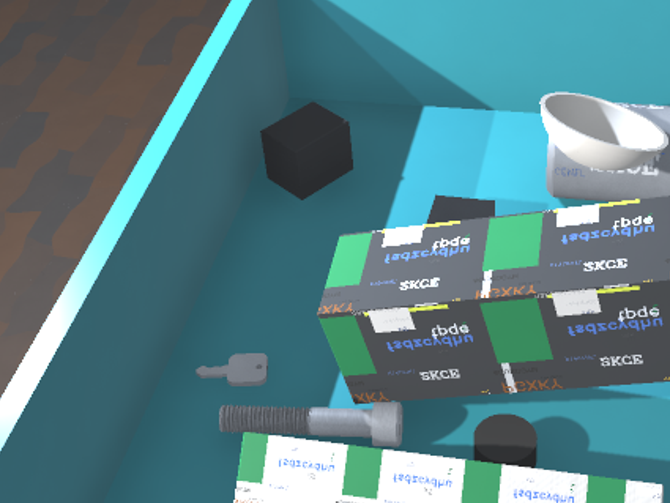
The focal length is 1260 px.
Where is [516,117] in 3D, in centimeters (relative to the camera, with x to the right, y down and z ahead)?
(13.5, -10.0, 93.6)

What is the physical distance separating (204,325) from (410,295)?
187 mm

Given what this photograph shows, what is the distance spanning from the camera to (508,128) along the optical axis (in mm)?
926

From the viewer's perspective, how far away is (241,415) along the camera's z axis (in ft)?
2.33

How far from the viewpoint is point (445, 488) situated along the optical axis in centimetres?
57.1

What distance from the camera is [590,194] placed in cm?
82.9

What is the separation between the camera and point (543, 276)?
0.64 meters

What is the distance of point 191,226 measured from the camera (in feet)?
2.60

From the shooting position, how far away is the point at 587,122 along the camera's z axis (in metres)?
0.81

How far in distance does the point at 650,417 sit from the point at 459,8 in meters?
0.34

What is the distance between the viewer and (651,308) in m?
0.62

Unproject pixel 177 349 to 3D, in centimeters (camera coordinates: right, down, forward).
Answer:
(-9.8, 6.1, 78.0)

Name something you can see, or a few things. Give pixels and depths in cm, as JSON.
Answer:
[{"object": "bowl", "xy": [601, 126], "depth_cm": 80.8}, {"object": "bolt", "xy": [319, 421], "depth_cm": 70.1}]
